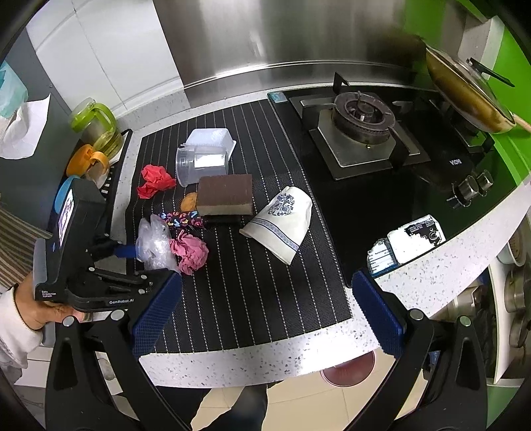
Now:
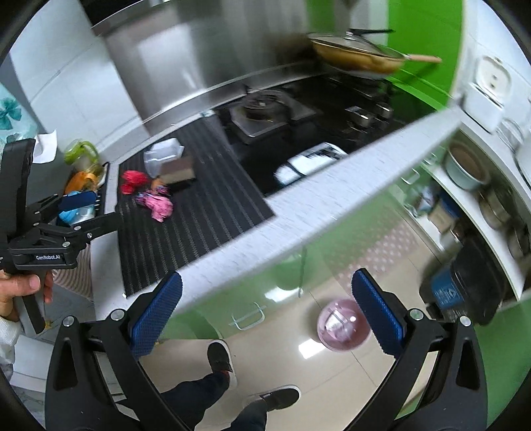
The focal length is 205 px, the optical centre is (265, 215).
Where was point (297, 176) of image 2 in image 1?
[391, 263]
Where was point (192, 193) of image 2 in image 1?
[242, 238]
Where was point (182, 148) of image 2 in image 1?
[233, 143]
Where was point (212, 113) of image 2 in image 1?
[284, 99]
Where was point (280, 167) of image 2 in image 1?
[377, 244]
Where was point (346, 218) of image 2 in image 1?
hidden
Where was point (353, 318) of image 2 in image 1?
hidden
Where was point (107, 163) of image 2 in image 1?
[128, 131]
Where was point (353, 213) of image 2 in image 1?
hidden
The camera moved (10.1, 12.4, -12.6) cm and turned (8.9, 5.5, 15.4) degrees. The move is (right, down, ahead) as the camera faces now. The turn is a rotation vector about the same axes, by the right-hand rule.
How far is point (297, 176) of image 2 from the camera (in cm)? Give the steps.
Same point in image 1: (391, 263)
Lens distortion: too large to triangulate
Depth by eye ≈ 35.4 cm
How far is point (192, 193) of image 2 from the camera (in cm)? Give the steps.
Same point in image 1: (242, 238)
Lens distortion: small
Without the rotation = (242, 238) rotated by (-8.9, -5.5, -15.4) degrees = (233, 280)
Shift in y = 280 − 193 = 87 px
Pixels from centre = 280 − 215 = 65 px
Depth = (focal length × move down − pixels from centre × move ahead) ÷ shift = (205 × 12.4 − 65 × (-12.6)) ÷ 87 = (2542 − (-819)) ÷ 87 = 3361 ÷ 87 = 38.6 cm
